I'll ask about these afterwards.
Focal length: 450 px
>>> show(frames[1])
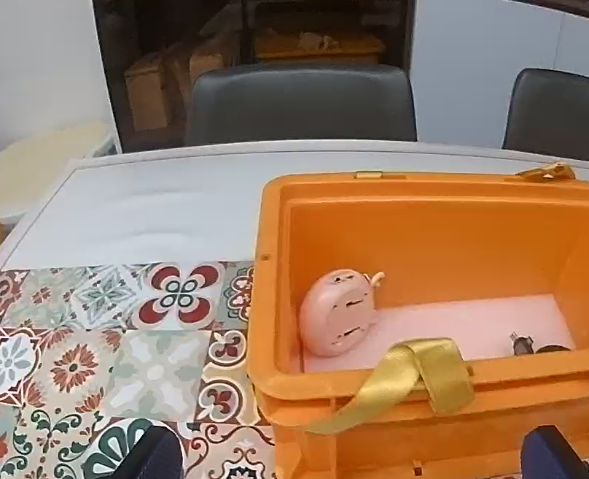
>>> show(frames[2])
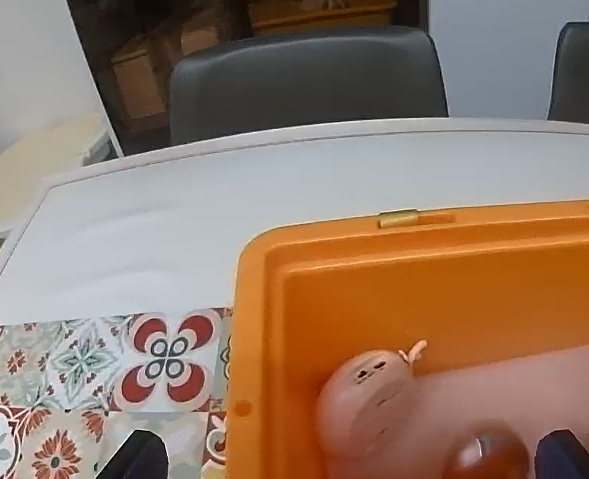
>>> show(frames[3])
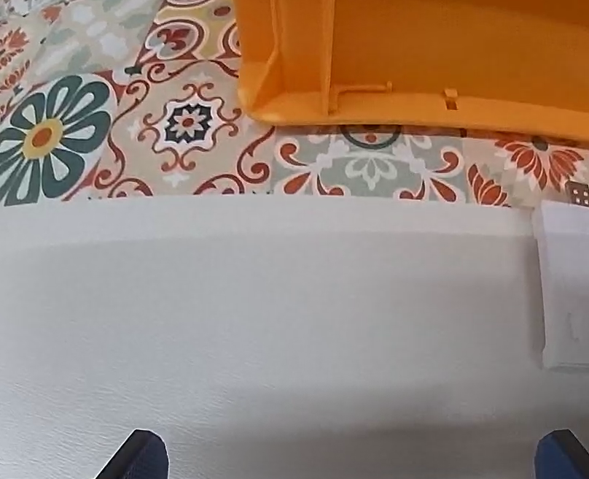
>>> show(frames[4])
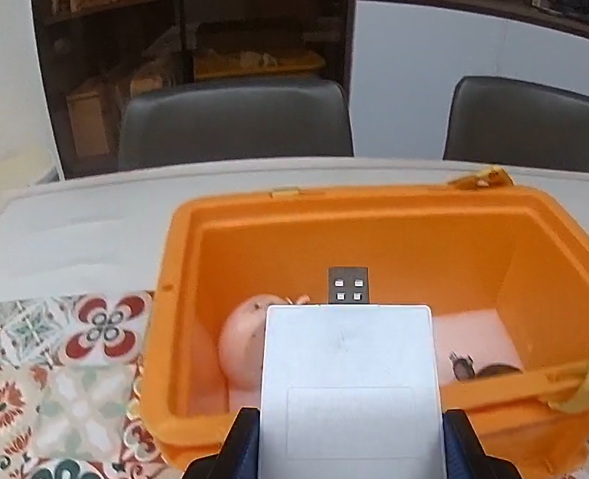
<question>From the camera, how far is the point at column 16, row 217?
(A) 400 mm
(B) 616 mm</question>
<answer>B</answer>
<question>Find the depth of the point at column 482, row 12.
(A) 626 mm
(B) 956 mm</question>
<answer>B</answer>
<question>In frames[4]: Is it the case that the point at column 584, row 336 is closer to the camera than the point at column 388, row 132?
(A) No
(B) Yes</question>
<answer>B</answer>
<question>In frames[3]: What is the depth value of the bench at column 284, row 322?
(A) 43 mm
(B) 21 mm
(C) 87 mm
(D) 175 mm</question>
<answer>D</answer>
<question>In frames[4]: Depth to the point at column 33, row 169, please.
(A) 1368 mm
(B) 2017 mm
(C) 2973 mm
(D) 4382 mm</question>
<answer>A</answer>
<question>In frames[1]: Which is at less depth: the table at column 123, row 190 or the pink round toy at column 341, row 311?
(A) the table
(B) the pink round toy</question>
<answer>B</answer>
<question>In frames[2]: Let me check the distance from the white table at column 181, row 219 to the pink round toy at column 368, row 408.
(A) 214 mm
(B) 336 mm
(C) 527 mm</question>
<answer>B</answer>
